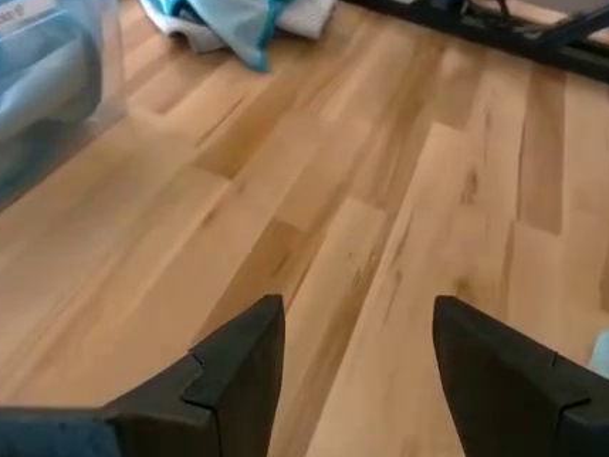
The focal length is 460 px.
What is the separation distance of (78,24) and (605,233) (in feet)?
1.442

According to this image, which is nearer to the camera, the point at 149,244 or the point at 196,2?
the point at 149,244

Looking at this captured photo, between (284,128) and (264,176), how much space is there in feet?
0.221

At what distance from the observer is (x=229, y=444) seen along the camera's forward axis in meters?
0.061

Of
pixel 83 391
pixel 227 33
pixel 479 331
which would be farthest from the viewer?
pixel 227 33

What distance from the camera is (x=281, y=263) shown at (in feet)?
1.069

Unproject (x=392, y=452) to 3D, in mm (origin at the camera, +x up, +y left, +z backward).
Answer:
(-124, -49, -250)

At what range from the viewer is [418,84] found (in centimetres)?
50.1

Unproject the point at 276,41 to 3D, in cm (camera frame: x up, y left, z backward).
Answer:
(21.0, 3.1, -52.4)

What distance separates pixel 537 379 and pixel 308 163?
1.126ft

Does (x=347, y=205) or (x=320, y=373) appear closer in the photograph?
(x=320, y=373)

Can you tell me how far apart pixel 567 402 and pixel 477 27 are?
612mm

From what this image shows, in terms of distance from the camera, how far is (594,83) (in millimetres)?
555

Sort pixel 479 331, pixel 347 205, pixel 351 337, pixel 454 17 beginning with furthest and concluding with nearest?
1. pixel 454 17
2. pixel 347 205
3. pixel 351 337
4. pixel 479 331

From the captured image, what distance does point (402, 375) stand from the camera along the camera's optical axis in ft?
0.919

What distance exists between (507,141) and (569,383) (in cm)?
43.8

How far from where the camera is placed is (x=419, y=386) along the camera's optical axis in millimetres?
276

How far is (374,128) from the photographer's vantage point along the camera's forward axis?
1.444ft

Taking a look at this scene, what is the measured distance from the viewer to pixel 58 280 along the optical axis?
0.298 meters

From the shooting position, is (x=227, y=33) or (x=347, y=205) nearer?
(x=347, y=205)

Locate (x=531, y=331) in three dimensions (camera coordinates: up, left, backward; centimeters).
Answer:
(-7.1, -15.8, -31.0)

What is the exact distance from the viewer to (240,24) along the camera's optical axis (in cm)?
48.5

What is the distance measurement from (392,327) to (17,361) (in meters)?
0.224
